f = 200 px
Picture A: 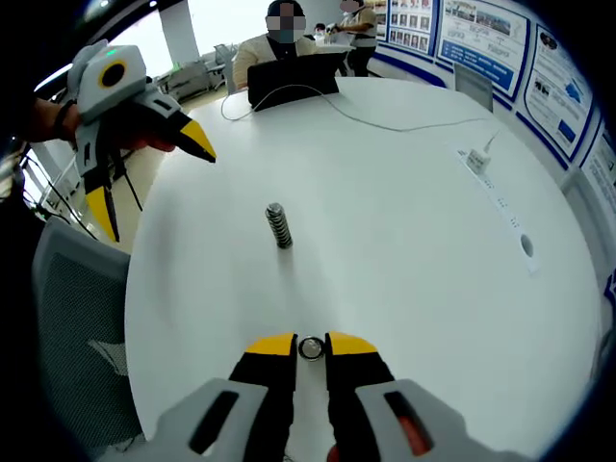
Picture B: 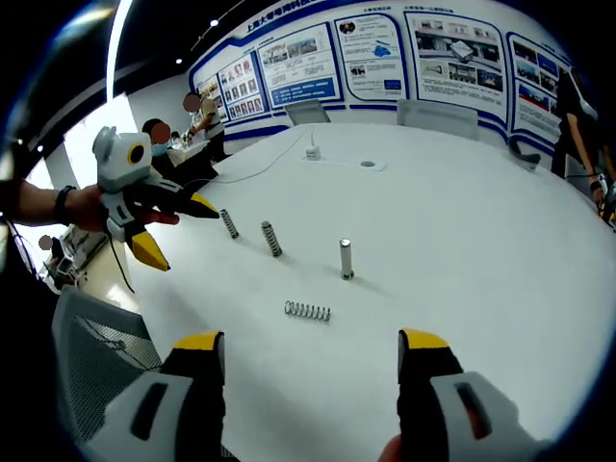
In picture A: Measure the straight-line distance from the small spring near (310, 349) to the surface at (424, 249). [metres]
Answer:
Straight line: 0.161 m.
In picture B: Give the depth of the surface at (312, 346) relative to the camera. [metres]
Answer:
Maybe 0.188 m.
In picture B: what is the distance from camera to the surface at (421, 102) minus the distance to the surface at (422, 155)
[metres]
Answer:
Around 0.200 m, I think.
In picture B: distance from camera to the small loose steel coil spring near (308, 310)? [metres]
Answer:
Approximately 0.217 m.
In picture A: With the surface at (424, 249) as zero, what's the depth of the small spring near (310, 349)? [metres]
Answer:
Approximately -0.090 m.
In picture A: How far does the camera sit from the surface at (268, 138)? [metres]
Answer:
That's 0.316 m.
